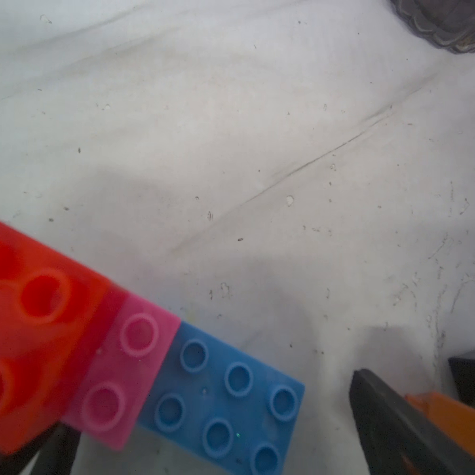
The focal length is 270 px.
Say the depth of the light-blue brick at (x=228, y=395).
8.2 cm.

